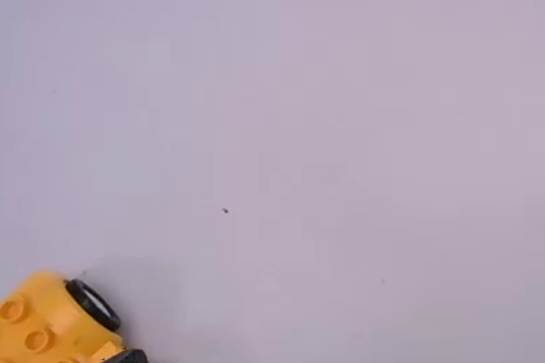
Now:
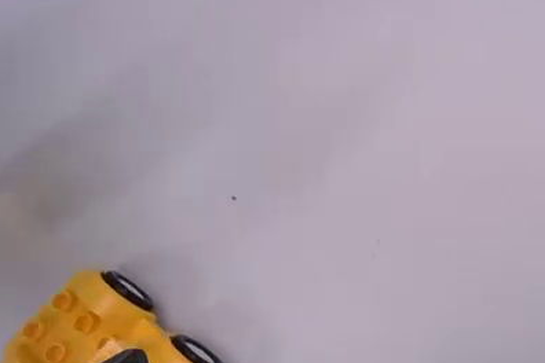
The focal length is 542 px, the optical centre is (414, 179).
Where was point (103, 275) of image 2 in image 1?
[67, 283]
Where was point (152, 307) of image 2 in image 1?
[118, 327]
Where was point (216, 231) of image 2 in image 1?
[202, 246]
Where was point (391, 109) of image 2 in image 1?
[409, 139]
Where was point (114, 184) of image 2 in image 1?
[87, 174]
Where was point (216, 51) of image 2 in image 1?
[223, 41]
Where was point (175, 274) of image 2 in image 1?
[148, 289]
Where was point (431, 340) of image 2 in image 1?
out of view
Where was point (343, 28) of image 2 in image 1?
[366, 41]
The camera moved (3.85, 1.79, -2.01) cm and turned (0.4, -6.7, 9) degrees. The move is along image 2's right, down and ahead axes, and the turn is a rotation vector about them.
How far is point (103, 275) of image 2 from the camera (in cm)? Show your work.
In image 1: (67, 283)
Lens distortion: small
Corrected for the turn = (67, 283) rotated by (-0.4, 6.7, -9) degrees = (169, 325)
Disparity in x = 169 - 103 = 66 px
Pixels from centre = 169 - 414 = -245 px
Depth = (focal length × move right - pixels from centre × move ahead) / disparity = (542 × 3.85 - (-245) × (-2.01)) / 66 = (2086.7 - 492.45) / 66 = 1594.25 / 66 = 24.2 cm
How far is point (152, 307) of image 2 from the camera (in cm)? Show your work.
In image 1: (118, 327)
Lens distortion: small
Corrected for the turn = (118, 327) rotated by (-0.4, 6.7, -9) degrees = (220, 361)
Disparity in x = 220 - 152 = 68 px
Pixels from centre = 220 - 414 = -194 px
Depth = (focal length × move right - pixels from centre × move ahead) / disparity = (542 × 3.85 - (-194) × (-2.01)) / 68 = (2086.7 - 389.94) / 68 = 1696.76 / 68 = 25.0 cm
